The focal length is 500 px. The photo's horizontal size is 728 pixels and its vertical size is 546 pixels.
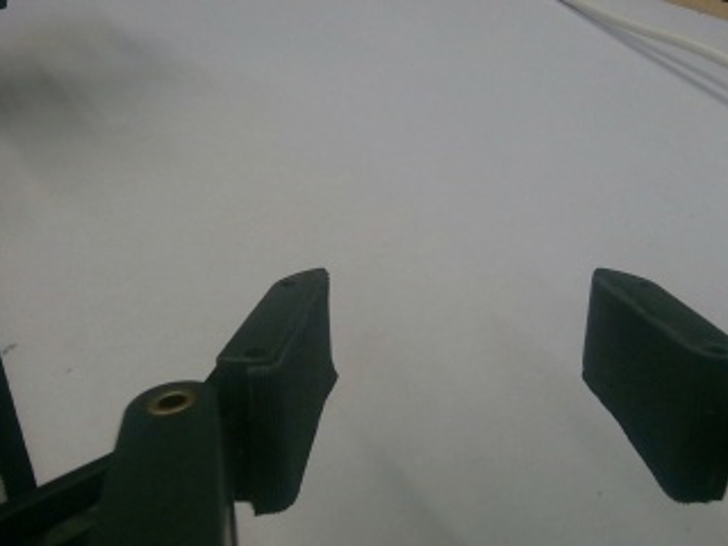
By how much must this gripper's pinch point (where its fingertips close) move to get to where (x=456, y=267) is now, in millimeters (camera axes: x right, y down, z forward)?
(22, -9, 99)

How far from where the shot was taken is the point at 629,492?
14.4cm

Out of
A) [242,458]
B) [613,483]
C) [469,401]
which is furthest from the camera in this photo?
[469,401]

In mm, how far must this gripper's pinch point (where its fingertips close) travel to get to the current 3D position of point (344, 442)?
76

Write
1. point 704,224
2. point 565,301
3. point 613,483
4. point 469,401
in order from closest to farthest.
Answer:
point 613,483 < point 469,401 < point 565,301 < point 704,224

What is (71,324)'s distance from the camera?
8.11 inches

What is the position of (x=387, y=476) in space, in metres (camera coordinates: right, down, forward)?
(0.008, 0.064, 0.155)

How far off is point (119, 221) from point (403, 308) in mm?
147

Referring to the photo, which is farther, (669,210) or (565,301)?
(669,210)

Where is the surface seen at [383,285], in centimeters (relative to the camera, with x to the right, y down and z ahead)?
(0.9, 0.5, 20.7)

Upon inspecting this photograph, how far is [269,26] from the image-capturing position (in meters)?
0.398

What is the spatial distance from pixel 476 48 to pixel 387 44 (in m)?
0.065

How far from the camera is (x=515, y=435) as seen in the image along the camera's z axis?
160mm

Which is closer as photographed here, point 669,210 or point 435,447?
point 435,447

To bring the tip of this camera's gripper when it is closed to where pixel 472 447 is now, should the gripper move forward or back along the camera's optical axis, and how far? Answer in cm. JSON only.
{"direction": "forward", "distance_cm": 4.7}

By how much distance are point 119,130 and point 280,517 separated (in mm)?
252

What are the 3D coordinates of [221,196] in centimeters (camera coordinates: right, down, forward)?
(-7.1, -3.8, 25.5)

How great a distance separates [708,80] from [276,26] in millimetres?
315

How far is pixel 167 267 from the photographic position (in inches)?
8.81

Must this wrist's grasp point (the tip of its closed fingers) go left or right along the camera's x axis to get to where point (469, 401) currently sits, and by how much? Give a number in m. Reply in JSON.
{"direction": "right", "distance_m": 0.019}

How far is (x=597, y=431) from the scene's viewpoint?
158 mm

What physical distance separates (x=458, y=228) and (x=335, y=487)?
12.5 cm

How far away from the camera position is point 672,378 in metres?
0.071

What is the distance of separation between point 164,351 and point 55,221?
0.350ft

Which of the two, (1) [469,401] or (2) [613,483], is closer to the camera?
(2) [613,483]

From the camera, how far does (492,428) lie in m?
0.162

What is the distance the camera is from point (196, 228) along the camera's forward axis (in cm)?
24.0
